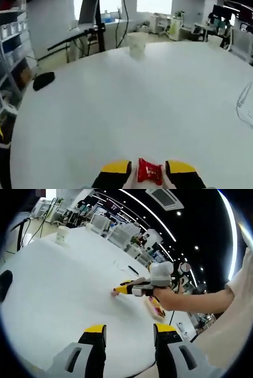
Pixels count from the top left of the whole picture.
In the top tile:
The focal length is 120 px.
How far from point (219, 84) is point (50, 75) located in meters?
0.564

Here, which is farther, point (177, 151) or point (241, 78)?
point (241, 78)

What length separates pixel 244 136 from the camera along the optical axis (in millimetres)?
136

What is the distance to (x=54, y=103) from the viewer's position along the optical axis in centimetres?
26.7

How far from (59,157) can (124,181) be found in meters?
0.160

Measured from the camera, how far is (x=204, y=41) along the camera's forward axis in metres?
2.798

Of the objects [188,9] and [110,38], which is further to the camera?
[188,9]

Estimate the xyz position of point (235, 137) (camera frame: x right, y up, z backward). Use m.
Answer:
(0.207, -0.079, -0.143)

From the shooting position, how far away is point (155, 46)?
20.39 inches

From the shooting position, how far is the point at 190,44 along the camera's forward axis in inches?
23.09

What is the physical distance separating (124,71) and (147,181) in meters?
0.289

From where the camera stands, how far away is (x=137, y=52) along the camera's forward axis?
416 millimetres

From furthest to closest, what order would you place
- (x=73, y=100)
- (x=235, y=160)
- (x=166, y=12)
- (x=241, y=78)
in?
(x=166, y=12) > (x=241, y=78) > (x=73, y=100) > (x=235, y=160)

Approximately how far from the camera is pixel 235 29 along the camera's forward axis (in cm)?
94.3

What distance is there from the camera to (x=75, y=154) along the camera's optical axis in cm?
16.4

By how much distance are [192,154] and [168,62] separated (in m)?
0.315

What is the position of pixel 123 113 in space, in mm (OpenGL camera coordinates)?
(-6, -36, -221)

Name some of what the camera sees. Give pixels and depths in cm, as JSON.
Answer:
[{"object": "white paper cup", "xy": [135, 44], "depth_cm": 39.9}, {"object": "red wrapped candy", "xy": [150, 172], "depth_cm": 12.4}]
